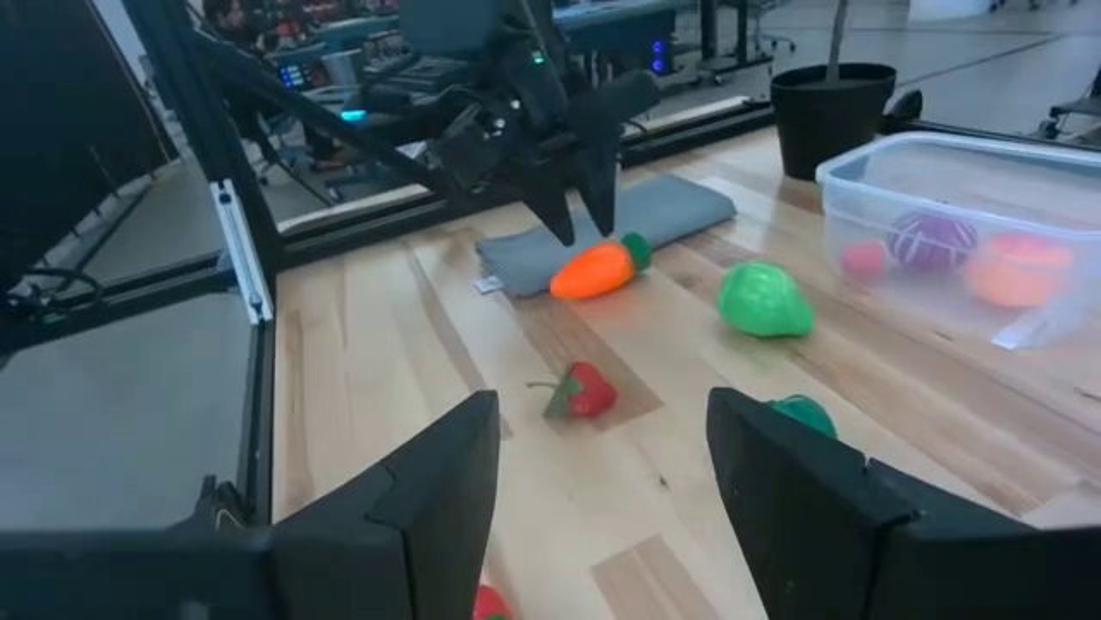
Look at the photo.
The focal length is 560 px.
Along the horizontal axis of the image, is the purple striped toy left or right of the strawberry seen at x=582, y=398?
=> right
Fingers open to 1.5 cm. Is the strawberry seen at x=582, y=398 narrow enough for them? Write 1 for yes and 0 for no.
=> 0
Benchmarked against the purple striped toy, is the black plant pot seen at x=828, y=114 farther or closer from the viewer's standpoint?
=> farther
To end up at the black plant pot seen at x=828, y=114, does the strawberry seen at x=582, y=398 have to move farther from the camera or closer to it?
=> farther
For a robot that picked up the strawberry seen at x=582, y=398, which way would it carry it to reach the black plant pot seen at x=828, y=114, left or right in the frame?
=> right
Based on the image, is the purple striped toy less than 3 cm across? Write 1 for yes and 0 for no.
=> 0
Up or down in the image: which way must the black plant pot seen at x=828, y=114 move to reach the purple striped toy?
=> down
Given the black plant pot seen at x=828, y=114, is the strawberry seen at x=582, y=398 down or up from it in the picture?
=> down
